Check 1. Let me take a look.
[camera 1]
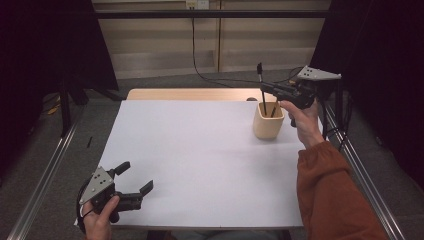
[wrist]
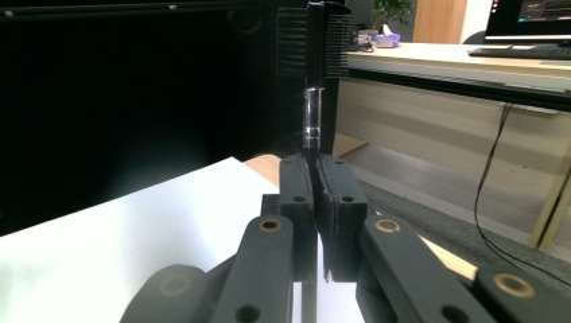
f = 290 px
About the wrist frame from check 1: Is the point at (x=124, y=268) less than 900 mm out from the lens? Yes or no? yes
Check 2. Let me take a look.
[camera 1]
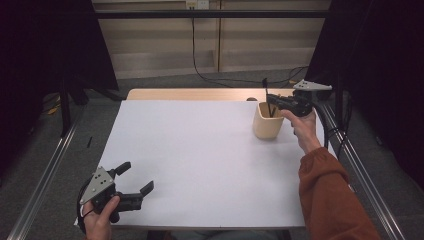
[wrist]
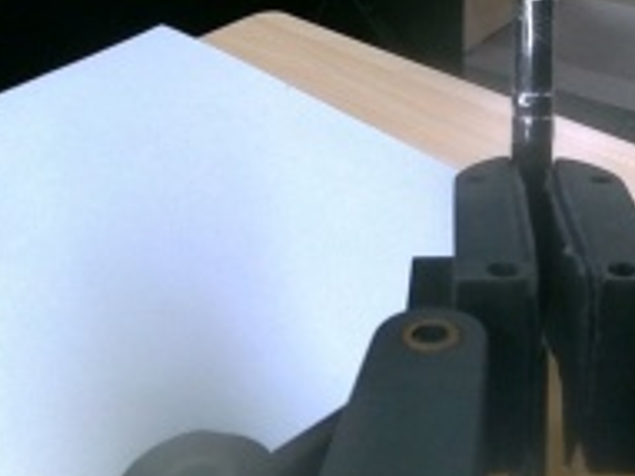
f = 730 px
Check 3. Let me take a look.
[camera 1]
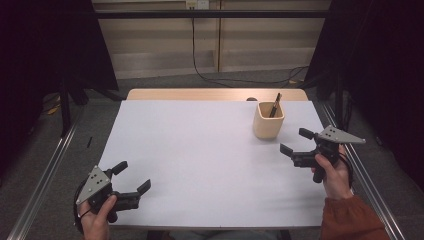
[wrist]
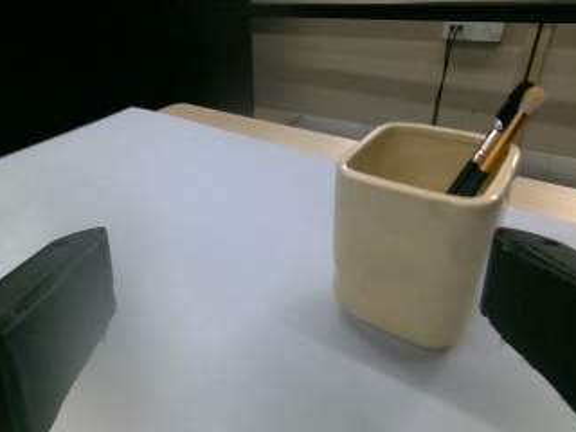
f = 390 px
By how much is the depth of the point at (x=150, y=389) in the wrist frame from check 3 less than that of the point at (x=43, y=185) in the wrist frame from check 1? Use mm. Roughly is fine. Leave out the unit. 493
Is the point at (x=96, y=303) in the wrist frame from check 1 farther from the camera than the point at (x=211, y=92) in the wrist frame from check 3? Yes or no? no
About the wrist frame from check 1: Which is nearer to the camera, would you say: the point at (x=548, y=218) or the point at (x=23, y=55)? point at (x=23, y=55)
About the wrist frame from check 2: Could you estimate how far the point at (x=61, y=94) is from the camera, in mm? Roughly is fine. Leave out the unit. 567
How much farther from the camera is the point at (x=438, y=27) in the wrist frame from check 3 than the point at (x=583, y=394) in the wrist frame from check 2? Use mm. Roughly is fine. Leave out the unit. 1204
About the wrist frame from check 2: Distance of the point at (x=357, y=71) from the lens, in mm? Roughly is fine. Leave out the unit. 550
